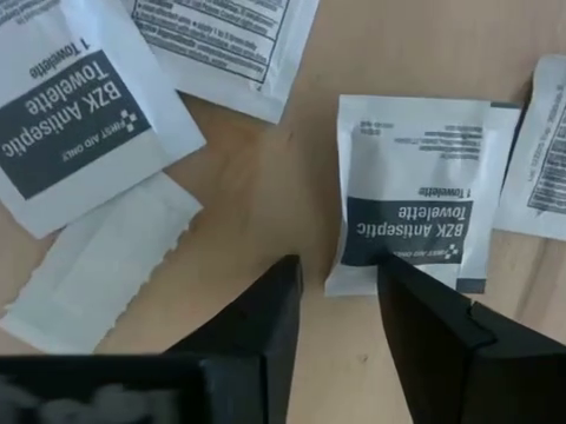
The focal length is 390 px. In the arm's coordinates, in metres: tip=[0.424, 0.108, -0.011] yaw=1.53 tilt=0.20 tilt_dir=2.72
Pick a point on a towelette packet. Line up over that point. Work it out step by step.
Towelette packet: at (416, 212)
Where the gripper would land: (346, 274)
Offset right in the picture ≈ 0.019 m
Offset up in the picture ≈ 0.018 m
Picture right, in the arm's axes = (cos(yaw), sin(yaw)) = (cos(1.53), sin(1.53)) = (0.041, 0.999)
Picture up, in the arm's axes = (-sin(yaw), cos(yaw)) = (-0.999, 0.041)
Move = offset right × picture right + offset up × picture up = 0.019 × (0.041, 0.999) + 0.018 × (-0.999, 0.041) = (-0.017, 0.020) m
Goal = tip + move = (0.424, 0.108) + (-0.017, 0.020) = (0.407, 0.128) m
Distance to move = √((-0.017)² + 0.020²) = 0.026 m
Lined up before moving (within 0.02 m)? 0.026 ≥ 0.02, so no
